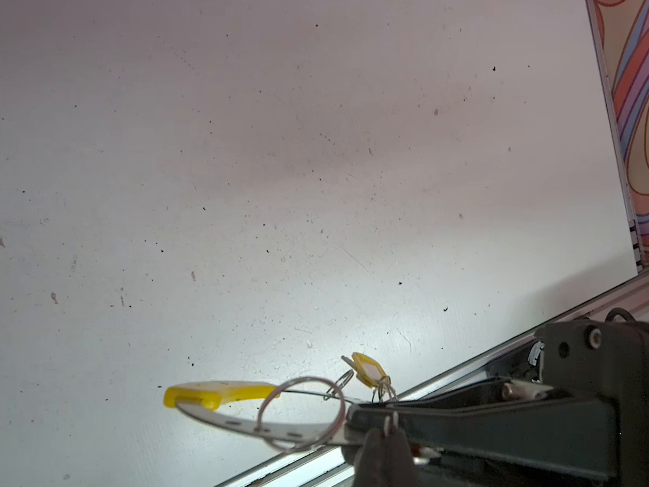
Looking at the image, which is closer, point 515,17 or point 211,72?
point 211,72

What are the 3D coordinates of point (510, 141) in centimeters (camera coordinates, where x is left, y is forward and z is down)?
(-27.5, 50.0, -14.1)

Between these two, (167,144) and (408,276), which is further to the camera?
(408,276)

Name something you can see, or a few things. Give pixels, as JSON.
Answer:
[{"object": "yellow-tagged key", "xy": [364, 365]}, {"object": "keyring", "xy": [253, 428]}]

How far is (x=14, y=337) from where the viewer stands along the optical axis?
15.62 inches

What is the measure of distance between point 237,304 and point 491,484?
1.186 ft

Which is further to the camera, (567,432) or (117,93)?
(117,93)

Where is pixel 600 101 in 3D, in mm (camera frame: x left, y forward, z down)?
(-453, 532, -218)

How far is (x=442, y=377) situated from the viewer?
0.476 m

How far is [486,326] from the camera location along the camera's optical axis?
0.489 m

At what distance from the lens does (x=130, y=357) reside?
41.3 centimetres

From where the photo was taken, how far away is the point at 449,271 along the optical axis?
480 millimetres

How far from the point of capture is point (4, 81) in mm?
398

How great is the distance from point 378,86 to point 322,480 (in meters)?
0.464

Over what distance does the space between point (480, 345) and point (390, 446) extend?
46.4 cm

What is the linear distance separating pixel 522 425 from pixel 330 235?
14.21 inches

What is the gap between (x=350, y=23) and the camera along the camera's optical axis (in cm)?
45.9

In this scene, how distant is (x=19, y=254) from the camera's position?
39.8cm
